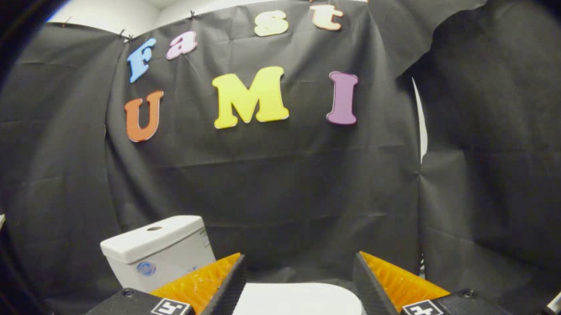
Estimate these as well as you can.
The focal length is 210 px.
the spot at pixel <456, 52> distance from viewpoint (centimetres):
39.2
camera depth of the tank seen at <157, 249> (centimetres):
42.0
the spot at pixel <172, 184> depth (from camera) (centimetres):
108.9
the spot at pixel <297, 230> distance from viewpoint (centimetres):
109.7
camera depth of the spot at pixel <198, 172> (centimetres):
107.9
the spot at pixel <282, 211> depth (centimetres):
108.4
